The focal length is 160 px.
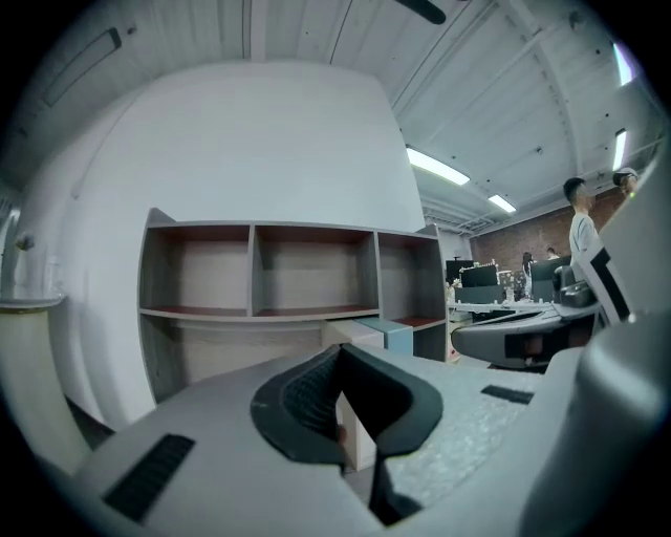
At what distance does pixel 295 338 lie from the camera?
0.452 metres

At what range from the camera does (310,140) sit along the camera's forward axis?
1.891ft

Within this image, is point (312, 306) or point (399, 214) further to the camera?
point (399, 214)

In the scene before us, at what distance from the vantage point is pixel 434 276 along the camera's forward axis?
0.504 meters

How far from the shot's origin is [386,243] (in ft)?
1.749

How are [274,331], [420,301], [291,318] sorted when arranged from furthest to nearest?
[420,301] → [274,331] → [291,318]

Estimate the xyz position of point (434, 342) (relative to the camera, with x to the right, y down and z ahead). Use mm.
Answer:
(341, 270, 478)

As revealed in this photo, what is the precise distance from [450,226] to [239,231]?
218.66 inches

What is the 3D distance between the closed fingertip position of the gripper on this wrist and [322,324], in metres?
0.361

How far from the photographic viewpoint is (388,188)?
0.643m

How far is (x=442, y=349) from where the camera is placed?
44.0 cm

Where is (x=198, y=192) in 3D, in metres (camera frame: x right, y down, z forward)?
(-0.496, -0.263, 0.424)

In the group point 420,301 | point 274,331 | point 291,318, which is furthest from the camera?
point 420,301

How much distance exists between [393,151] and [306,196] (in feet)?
1.865

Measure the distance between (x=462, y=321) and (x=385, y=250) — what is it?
3.011 m

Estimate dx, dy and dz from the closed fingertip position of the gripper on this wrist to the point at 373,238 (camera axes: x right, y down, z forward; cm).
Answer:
(8.9, -12.9, 31.0)

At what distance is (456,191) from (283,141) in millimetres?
3939

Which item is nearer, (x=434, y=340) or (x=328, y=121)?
(x=434, y=340)

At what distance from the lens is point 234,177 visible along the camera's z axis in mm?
468

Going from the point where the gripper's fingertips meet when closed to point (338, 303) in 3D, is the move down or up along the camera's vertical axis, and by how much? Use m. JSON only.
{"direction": "down", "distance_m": 0.069}

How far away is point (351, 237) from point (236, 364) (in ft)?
1.738

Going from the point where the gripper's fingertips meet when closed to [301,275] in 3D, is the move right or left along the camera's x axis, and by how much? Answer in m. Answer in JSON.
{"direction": "left", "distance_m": 0.123}

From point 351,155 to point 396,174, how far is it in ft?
0.770

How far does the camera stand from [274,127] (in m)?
0.539

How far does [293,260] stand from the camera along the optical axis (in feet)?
1.597

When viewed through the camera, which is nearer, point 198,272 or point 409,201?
point 198,272

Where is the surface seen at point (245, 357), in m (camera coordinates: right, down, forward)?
(-0.280, 0.276, 0.402)
